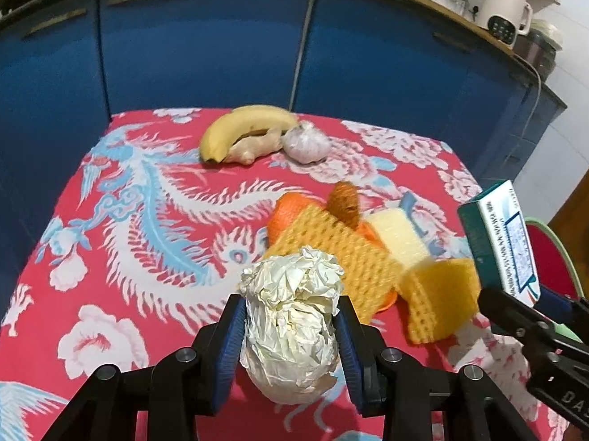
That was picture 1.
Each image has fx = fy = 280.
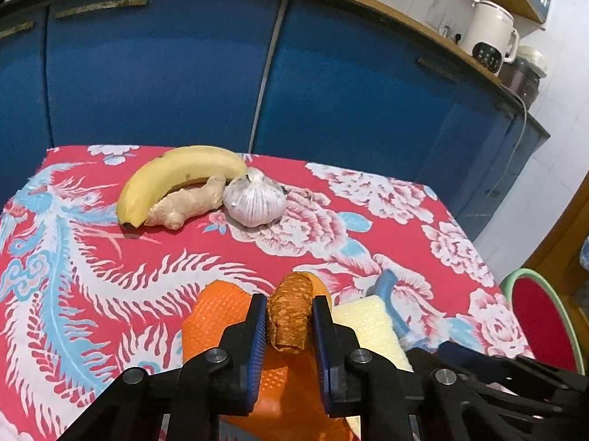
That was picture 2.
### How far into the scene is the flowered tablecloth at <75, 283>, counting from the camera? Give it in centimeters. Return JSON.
{"estimate_cm": 15.2}

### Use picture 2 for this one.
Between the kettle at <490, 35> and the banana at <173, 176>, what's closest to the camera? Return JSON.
{"estimate": "banana"}

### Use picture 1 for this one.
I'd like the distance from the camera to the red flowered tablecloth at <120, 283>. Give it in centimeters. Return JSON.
{"estimate_cm": 18.0}

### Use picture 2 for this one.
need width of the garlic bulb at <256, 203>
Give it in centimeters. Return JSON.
{"estimate_cm": 5.3}

